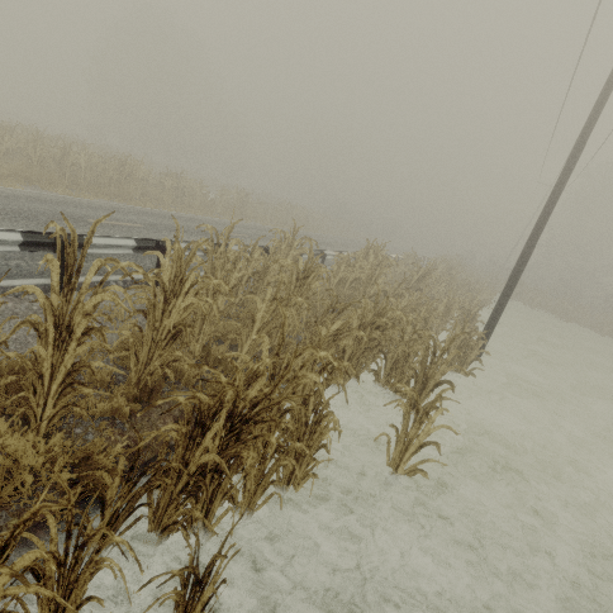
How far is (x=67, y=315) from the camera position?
336 cm

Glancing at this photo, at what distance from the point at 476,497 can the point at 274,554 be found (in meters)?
3.45

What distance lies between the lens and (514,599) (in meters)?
4.33

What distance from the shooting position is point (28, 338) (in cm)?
492

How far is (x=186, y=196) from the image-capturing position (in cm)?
2261

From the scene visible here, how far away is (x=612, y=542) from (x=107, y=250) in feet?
29.9

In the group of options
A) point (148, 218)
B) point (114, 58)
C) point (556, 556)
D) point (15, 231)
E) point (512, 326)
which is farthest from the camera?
point (114, 58)

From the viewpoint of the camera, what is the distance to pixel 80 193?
15.7m

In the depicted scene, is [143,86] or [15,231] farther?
[143,86]

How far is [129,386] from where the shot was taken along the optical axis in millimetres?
4202

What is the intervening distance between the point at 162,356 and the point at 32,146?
1580cm

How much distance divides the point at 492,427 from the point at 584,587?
3.73 meters

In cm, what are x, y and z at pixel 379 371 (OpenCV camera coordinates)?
(139, 124, 779)

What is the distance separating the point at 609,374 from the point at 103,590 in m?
23.3

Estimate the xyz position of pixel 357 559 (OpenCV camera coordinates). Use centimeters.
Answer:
(51, 253, 411)

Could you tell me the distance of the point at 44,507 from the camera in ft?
5.47

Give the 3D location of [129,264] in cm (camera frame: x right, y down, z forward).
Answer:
(-157, -38, 357)

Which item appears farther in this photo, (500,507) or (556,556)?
(500,507)

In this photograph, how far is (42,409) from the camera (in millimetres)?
3445

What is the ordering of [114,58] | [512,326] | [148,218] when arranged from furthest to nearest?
[114,58] > [512,326] > [148,218]

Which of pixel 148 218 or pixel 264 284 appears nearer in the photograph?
pixel 264 284
